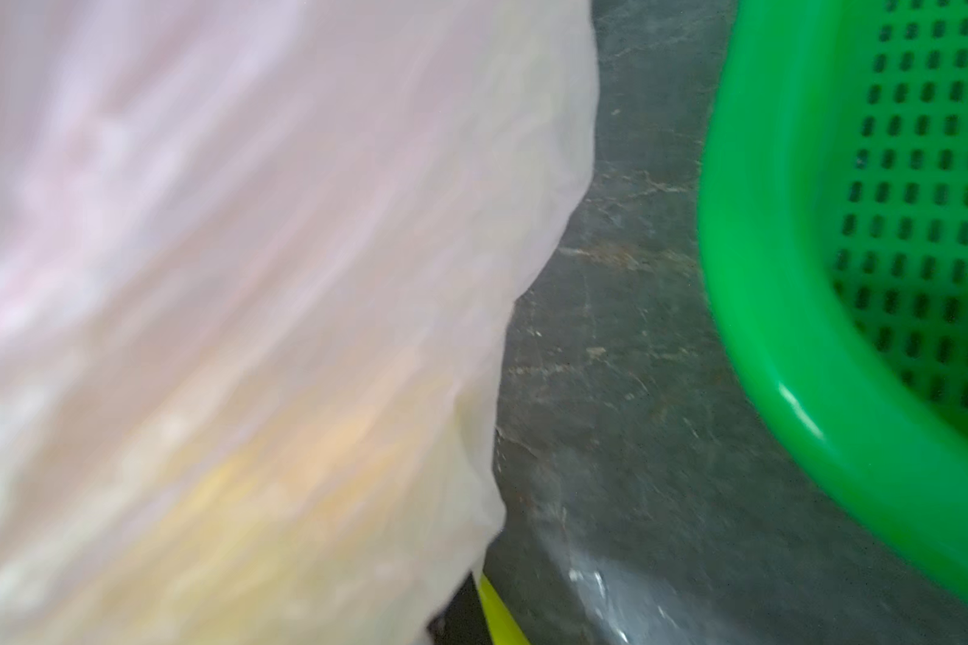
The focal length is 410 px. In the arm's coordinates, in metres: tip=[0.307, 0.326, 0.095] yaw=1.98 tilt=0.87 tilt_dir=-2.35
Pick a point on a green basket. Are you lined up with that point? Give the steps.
Green basket: at (861, 180)
Spot straight below the gripper: (507, 526)
Gap right in the image ≈ 0.133 m
Gap up in the image ≈ 0.111 m
Image right, in the arm's axes = (cos(yaw), sin(yaw)) = (cos(1.98), sin(1.98)) = (-0.398, 0.917)
Image up, in the arm's axes = (-sin(yaw), cos(yaw)) = (-0.917, -0.398)
Move = gap right × image right + gap up × image up = 0.133 × (-0.398, 0.917) + 0.111 × (-0.917, -0.398) = (-0.155, 0.078) m
Goal = tip + move = (0.307, 0.326) + (-0.155, 0.078) = (0.152, 0.404) m
Distance to move = √((-0.155)² + 0.078²) = 0.174 m
Lined up (within 0.02 m)? 0.174 ≥ 0.02, so no
